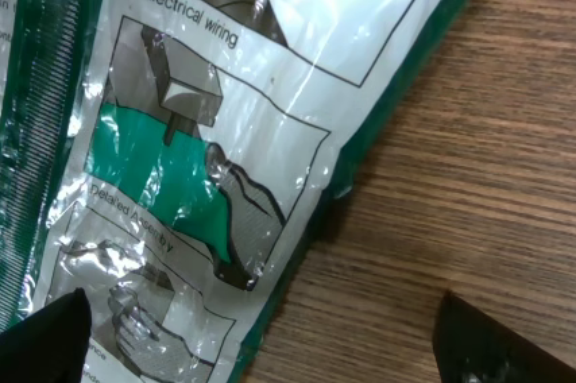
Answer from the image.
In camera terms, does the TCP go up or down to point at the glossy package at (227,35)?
Up

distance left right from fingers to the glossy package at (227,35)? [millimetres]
Left: 7 mm

